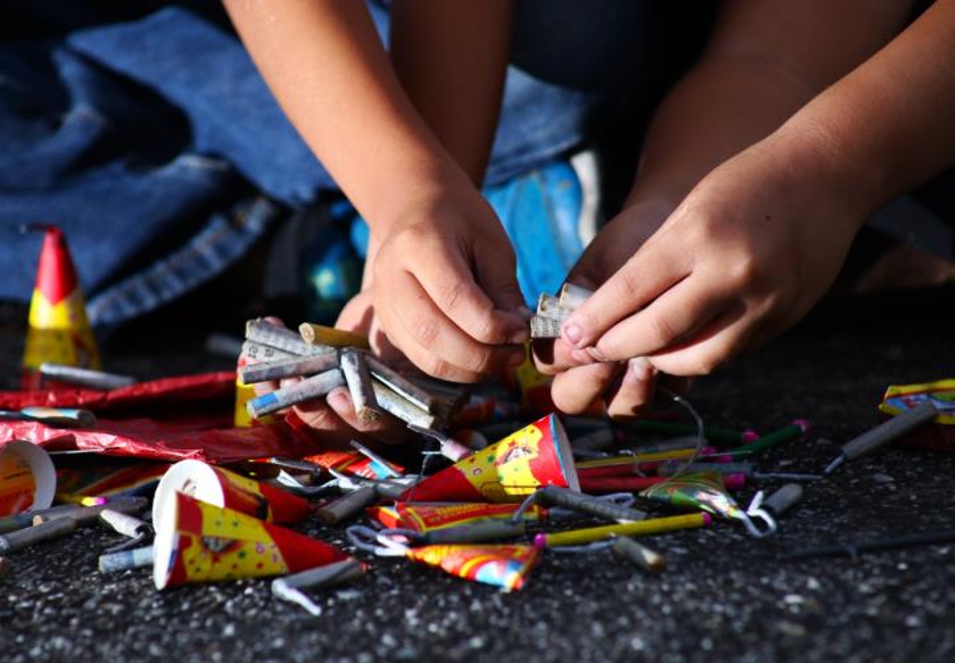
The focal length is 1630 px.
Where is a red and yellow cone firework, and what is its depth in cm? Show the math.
Pixel: (57, 314)
Endpoints: (39, 385), (57, 228)
Size in pixels = sqrt((57 - 39)^2 + (385 - 228)^2) = 158 px
Real size: about 7.0 cm
Distance = focal length * real size / size in pixels = 1630 * 7.0 / 158 = 72.2 cm
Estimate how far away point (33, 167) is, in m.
0.853
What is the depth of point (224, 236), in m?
0.854
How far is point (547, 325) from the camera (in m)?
0.512
